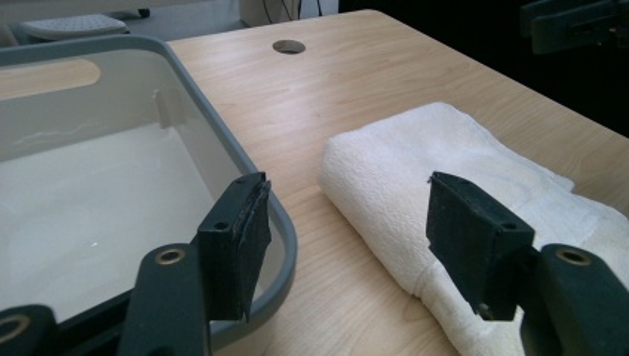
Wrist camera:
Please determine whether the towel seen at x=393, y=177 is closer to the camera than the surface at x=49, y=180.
yes
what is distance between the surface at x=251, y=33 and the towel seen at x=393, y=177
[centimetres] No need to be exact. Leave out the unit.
39
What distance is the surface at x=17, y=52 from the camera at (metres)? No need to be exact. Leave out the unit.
0.24
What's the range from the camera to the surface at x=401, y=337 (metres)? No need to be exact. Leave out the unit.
0.20
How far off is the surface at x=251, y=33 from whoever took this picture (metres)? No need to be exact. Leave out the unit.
0.50
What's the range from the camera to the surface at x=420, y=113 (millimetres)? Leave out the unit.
295
